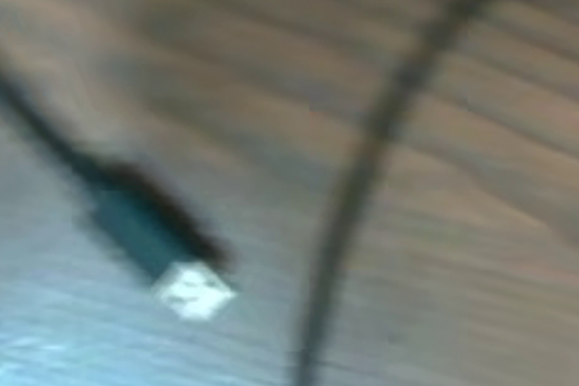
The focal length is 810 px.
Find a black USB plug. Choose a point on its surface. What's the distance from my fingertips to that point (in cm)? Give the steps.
Where the fingertips would meet: at (307, 367), depth ≈ 9.5 cm
Black USB plug: at (142, 218), depth ≈ 19.8 cm
Forward = object depth − fingertip depth = 19.8 − 9.5 = 10.3 cm
Right of the fingertips ≈ -4.2 cm
Down from the fingertips ≈ 0.0 cm
Distance = √(forward² + right² + down²) = √(10.3² + (-4.2)² + 0.0²) = 11.1 cm
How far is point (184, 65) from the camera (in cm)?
20.8
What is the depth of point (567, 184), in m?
0.22
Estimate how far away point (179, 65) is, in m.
0.21
